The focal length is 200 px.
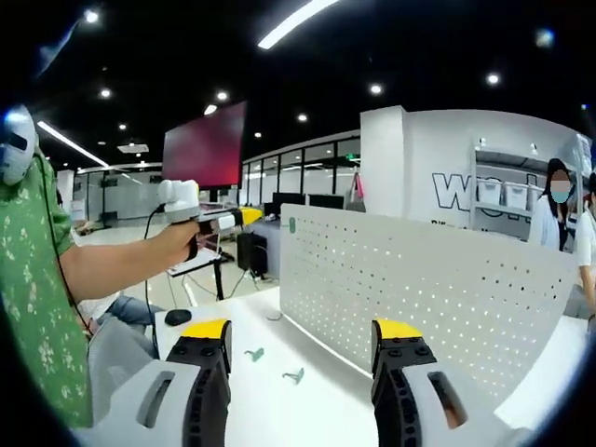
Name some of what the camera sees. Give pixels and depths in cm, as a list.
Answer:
- table (279,391): 31.6 cm
- perforated mounting plate (419,290): 27.7 cm

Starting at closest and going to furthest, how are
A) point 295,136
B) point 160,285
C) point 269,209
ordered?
point 160,285, point 269,209, point 295,136

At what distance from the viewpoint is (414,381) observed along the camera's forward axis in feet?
0.134

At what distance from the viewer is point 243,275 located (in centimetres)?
254.5

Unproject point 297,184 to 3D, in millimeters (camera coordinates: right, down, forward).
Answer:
(-86, -1178, 4955)

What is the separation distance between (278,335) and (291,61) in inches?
109.71

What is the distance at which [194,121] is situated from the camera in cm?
73.3

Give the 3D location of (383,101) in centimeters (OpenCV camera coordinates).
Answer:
(133.9, -210.0, 249.9)

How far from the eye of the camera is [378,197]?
255.4 centimetres

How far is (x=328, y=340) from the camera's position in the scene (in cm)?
46.1

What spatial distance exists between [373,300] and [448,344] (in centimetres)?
17.8

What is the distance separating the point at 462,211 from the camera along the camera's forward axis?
185.0cm

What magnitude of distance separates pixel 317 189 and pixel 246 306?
4.079 meters

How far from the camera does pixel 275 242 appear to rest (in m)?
2.653

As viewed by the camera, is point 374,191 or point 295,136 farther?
point 295,136

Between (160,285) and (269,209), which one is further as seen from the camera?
(269,209)

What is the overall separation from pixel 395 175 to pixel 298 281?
2344mm

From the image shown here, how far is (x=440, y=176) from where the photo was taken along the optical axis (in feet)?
6.712
